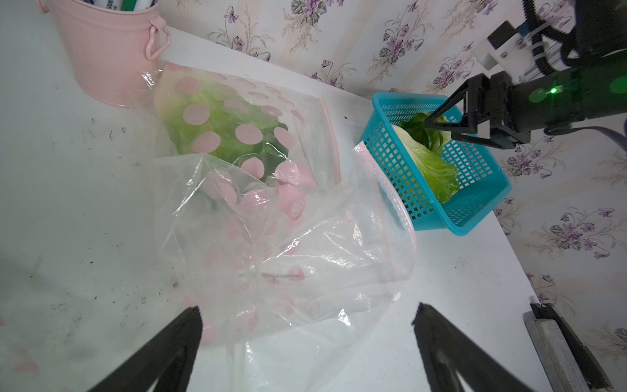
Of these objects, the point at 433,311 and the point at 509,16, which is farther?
the point at 509,16

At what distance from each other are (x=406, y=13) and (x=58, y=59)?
58.9 centimetres

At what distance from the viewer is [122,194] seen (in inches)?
9.48

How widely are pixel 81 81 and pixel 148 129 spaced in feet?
0.25

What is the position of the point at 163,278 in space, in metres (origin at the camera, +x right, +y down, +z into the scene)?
(-0.150, 0.083, 0.226)

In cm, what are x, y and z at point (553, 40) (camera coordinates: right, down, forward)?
(29.5, -17.2, 26.5)

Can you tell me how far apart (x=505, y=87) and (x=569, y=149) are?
558 millimetres

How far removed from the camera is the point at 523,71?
283 millimetres

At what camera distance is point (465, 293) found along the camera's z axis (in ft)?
1.43

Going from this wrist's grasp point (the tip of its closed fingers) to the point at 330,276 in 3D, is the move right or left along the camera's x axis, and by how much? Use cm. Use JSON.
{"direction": "right", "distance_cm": 2.9}

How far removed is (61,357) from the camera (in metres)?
0.17

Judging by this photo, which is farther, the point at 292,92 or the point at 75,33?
the point at 292,92

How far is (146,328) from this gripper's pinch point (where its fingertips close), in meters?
0.20

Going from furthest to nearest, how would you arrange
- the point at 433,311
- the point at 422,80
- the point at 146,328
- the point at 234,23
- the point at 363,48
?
the point at 422,80 → the point at 363,48 → the point at 234,23 → the point at 146,328 → the point at 433,311

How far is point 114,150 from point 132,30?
12.3cm

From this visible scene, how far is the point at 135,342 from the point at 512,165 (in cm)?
95.7

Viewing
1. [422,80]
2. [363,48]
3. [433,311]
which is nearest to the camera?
[433,311]

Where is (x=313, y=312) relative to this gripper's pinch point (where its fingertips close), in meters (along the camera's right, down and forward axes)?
(0.005, 0.094, 0.187)

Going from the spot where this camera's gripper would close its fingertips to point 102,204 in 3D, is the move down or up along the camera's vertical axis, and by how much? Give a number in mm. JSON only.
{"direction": "up", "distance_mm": 39}

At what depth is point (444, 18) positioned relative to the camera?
0.49 m

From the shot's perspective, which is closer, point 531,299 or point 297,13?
point 297,13

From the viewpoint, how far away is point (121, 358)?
0.624 ft

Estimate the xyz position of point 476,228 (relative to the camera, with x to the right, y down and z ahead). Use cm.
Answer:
(43.0, 8.6, 56.6)

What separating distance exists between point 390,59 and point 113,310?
2.172 feet

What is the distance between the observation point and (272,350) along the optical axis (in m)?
0.24

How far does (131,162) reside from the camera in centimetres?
25.8

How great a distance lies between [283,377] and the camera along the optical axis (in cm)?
23.8
